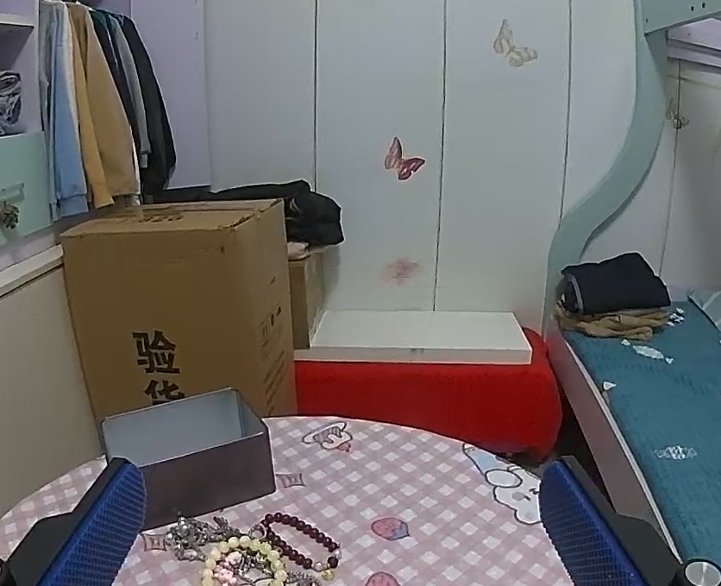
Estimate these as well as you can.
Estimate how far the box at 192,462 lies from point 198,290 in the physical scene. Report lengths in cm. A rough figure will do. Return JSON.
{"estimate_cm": 67}
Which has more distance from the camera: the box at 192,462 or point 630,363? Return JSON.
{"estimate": "point 630,363"}
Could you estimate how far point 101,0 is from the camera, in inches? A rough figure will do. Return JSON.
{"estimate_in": 56}
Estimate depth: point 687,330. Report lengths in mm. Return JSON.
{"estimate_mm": 1451}
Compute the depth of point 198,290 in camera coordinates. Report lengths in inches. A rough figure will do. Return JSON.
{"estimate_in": 41}
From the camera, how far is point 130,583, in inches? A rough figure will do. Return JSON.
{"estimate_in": 14}
